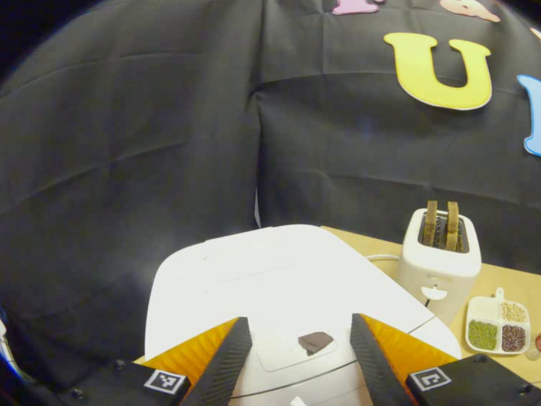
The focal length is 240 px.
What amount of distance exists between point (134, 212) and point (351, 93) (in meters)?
0.825

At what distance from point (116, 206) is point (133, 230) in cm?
10.9

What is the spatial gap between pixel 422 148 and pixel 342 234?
16.18 inches

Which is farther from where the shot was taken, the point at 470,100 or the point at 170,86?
the point at 170,86

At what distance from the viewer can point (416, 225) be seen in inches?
15.06

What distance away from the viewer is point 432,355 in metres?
0.068

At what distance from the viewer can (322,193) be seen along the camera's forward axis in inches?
32.24

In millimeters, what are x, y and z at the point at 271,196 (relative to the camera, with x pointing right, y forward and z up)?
(5, 969, 30)

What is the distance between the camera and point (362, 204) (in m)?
0.734

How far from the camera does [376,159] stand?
659 millimetres

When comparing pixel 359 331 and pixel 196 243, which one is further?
pixel 196 243

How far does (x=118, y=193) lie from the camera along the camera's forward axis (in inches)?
24.47

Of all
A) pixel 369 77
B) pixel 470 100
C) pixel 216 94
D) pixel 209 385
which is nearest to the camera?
pixel 209 385

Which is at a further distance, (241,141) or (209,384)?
(241,141)

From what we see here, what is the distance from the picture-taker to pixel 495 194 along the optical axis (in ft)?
1.378

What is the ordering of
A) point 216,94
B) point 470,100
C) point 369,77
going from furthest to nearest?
point 216,94 → point 369,77 → point 470,100

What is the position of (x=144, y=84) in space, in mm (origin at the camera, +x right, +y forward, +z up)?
(-424, 576, 446)

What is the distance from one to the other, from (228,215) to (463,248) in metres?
0.806

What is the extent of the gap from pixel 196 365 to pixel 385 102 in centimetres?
77.1

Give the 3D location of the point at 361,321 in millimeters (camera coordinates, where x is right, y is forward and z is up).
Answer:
(60, 128, -91)

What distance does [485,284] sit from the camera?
325 millimetres

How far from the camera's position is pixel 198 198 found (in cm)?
81.9

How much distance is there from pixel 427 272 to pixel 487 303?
0.735 feet
